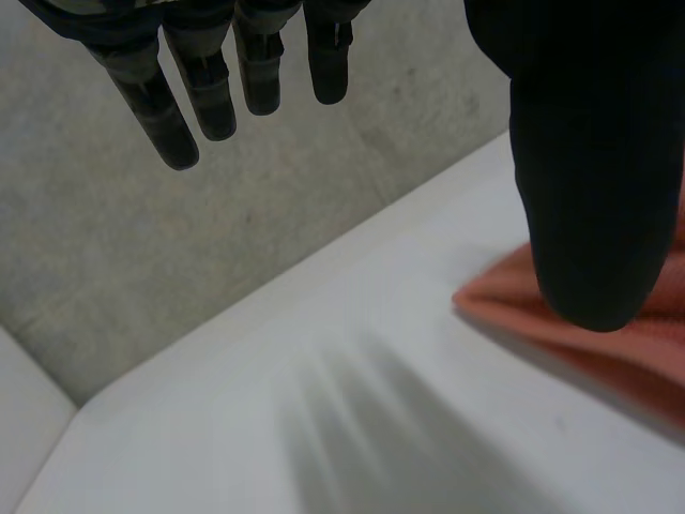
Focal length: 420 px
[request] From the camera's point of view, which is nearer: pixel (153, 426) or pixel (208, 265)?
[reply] The closer one is pixel (153, 426).
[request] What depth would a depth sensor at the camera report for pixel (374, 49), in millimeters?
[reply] Close to 646 millimeters.
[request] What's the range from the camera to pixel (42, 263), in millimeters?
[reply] I'd estimate 573 millimeters.
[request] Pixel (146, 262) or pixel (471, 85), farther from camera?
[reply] Probably pixel (471, 85).
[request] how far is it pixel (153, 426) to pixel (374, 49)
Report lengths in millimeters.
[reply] Somewhere around 592 millimeters.
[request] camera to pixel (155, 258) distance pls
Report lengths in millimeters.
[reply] Somewhere near 612 millimeters.
